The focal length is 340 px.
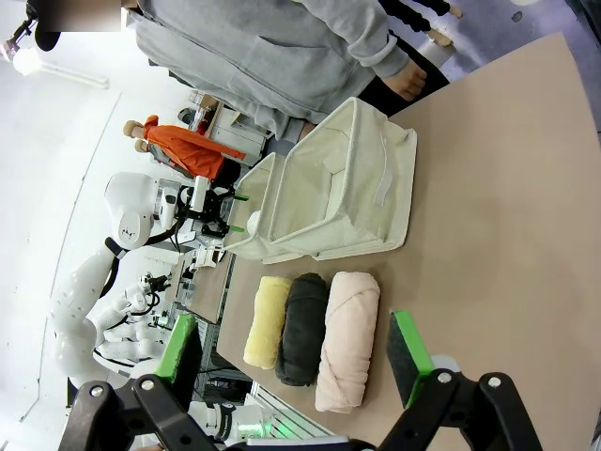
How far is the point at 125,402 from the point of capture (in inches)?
3.53

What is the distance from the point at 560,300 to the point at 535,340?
49mm

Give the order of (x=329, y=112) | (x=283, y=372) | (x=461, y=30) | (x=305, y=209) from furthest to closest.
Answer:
(x=461, y=30)
(x=329, y=112)
(x=305, y=209)
(x=283, y=372)

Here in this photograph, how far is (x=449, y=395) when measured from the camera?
8.8 centimetres

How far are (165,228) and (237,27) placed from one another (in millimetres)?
461

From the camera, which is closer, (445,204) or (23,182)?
(445,204)

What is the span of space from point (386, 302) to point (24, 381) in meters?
4.87

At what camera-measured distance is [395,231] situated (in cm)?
51.6

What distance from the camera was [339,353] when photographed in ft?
1.54

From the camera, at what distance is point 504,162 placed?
37.9cm

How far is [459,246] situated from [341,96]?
51.9 cm

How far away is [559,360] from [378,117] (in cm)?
44.6

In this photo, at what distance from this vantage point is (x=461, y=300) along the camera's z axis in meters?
0.39

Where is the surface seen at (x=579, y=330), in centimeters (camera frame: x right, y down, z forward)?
(26.7, 9.4, 24.0)

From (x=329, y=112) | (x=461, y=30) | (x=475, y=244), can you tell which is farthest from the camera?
(x=461, y=30)

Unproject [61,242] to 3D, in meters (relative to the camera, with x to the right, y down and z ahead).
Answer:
(-3.202, 0.142, 3.755)

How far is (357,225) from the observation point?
18.75 inches

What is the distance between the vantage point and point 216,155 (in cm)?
278.1

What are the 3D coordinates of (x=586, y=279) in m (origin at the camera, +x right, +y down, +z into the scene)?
(0.280, 0.047, 0.249)

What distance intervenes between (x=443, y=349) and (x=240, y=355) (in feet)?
2.35

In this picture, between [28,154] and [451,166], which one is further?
[28,154]

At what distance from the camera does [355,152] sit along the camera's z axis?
0.48m

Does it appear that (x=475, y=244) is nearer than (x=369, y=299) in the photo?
Yes
